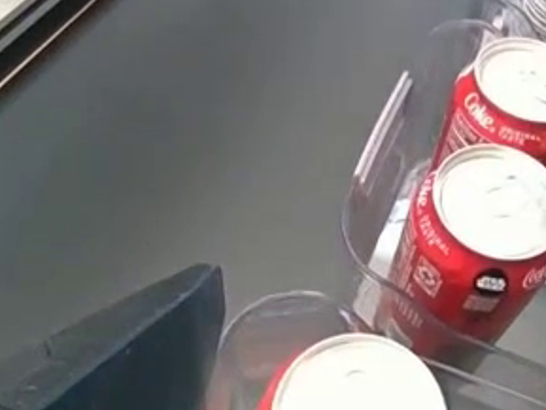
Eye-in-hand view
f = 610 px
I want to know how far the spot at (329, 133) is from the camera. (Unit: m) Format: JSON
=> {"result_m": 0.415}
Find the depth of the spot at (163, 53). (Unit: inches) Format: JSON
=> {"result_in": 18.0}
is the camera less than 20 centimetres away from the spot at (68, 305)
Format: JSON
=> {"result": false}
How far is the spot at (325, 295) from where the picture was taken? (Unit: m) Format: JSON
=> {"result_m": 0.350}
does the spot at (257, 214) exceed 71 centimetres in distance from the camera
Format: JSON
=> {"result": false}
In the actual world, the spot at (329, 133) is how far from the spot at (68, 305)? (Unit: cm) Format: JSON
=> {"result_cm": 18.8}
